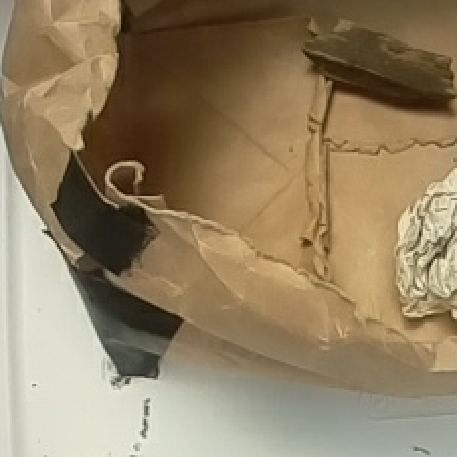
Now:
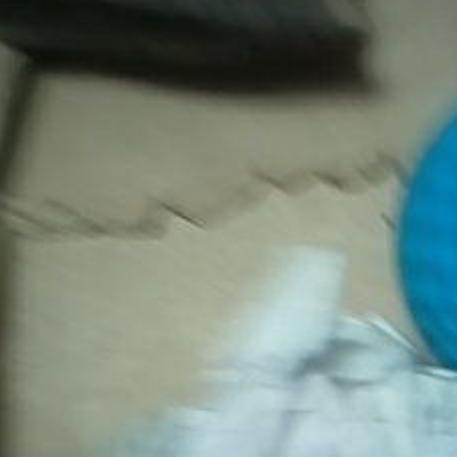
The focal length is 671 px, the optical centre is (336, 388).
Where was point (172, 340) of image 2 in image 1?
[382, 189]
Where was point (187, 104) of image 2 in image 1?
[388, 110]
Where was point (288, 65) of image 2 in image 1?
[424, 101]
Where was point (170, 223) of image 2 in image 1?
[382, 151]
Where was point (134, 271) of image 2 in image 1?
[370, 166]
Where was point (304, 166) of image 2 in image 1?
[428, 137]
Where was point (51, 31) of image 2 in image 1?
[347, 79]
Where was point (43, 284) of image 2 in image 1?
[338, 166]
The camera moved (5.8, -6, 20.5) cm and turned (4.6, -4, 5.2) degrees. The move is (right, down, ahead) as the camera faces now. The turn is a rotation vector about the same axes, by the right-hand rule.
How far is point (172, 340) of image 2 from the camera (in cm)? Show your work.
In image 1: (382, 189)
Lens distortion: small
With the camera's turn undone = (382, 189) rotated by (-4.6, 4, -5.2) degrees = (412, 240)
Shift in x = 412 - 172 = 240 px
Pixels from centre = 412 - 336 = 76 px
Depth = (focal length · move right - pixels from centre · move ahead) / shift = (671 · 5.8 - 76 · 20.5) / 240 = (3891.8 - 1558) / 240 = 2333.8 / 240 = 9.7 cm
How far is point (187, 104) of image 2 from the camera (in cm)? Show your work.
In image 1: (388, 110)
Lens distortion: too large to triangulate
Depth ≈ 10.2 cm
